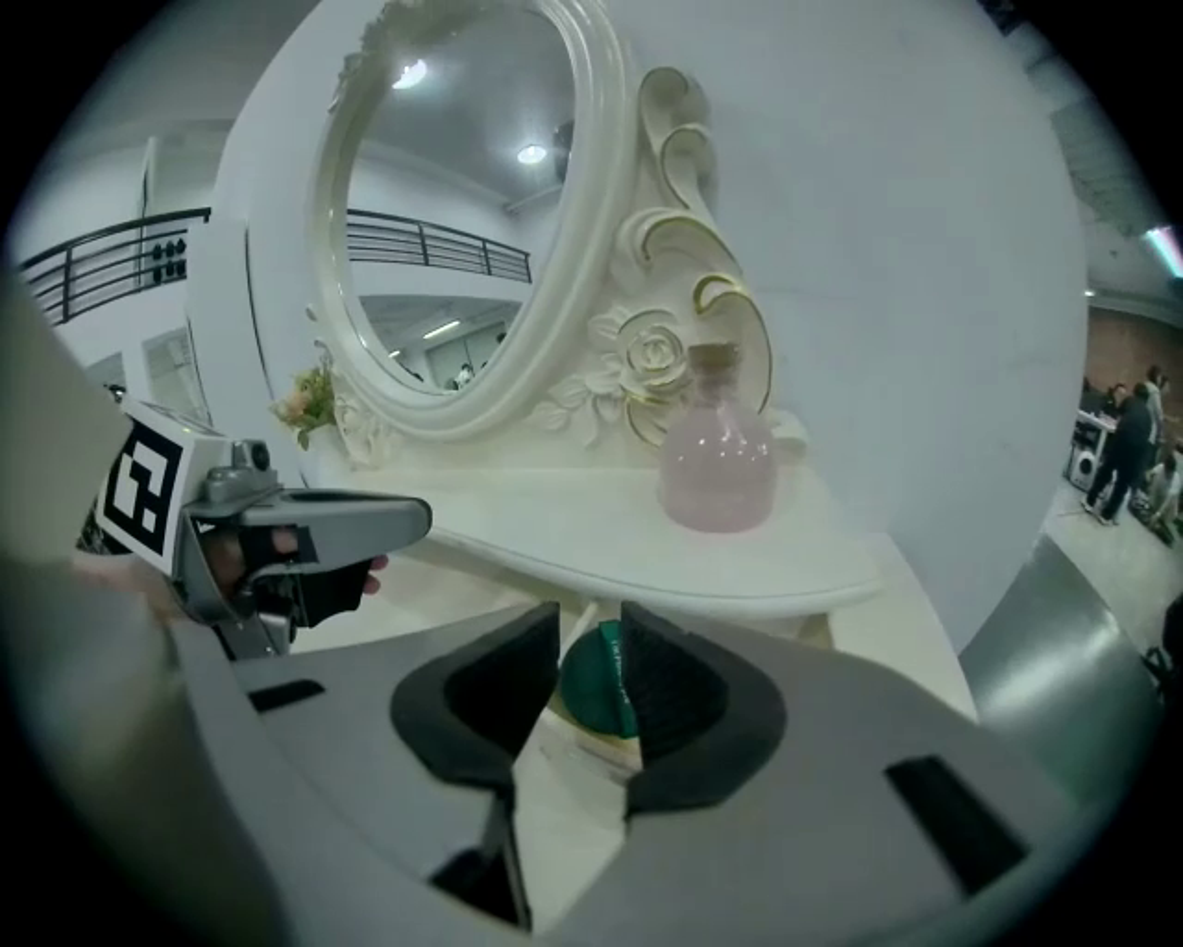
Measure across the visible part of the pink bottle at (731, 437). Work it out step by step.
Real span ≈ 6.2 cm
Endpoints: (666, 437), (771, 437)
Span in the image = 771 − 666 = 105 px
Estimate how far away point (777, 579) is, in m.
0.115
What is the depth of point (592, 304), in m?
0.196
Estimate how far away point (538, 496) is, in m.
0.242
